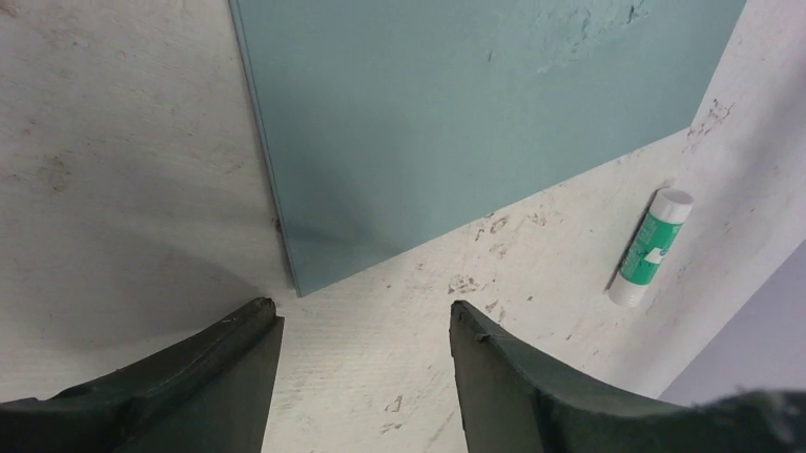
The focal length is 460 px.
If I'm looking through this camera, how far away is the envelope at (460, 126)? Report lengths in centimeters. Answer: 15.1 centimeters
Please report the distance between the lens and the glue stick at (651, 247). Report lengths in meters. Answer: 0.270 meters
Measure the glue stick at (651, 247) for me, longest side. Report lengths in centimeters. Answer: 8.1 centimeters
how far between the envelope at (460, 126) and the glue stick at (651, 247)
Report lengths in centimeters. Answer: 18.4 centimeters
